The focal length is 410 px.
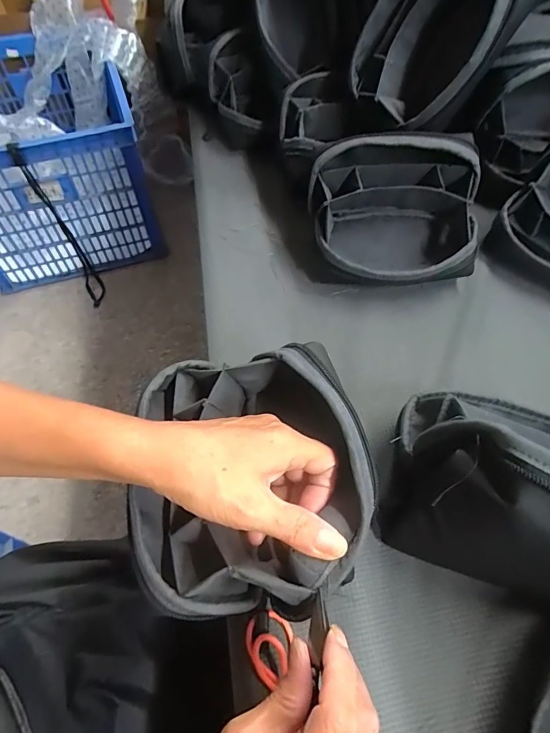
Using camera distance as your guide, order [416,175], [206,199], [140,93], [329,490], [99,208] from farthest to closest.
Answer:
[140,93], [99,208], [206,199], [416,175], [329,490]

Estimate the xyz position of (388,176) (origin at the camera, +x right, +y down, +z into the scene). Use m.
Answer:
(0.116, -0.195, 0.421)

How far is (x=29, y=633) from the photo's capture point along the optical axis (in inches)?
14.04

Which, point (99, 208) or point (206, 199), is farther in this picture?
point (99, 208)

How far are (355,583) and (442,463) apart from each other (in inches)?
4.43

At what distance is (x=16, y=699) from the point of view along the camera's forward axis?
11.68 inches

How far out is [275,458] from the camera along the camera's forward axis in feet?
0.713

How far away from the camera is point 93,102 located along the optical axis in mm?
1824

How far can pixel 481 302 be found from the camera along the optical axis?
44.2cm

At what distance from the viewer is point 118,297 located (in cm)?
158.4

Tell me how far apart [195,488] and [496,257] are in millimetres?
446

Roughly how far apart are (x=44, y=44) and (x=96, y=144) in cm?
101.4

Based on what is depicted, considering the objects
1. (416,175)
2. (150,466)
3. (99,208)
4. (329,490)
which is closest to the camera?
(150,466)

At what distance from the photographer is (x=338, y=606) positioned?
0.922 feet

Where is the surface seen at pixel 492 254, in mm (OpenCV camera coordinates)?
(253, -130, 480)

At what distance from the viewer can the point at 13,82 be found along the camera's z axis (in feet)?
6.934

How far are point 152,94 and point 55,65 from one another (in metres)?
0.490

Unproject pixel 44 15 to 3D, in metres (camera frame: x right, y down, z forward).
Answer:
(-1.073, -1.633, 1.898)

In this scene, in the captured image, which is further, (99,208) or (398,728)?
(99,208)

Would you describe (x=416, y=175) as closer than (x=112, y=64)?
Yes

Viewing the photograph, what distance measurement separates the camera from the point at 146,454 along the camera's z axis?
20.6 centimetres

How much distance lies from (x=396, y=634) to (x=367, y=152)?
40.8 centimetres

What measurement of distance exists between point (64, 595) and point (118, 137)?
135.6 cm
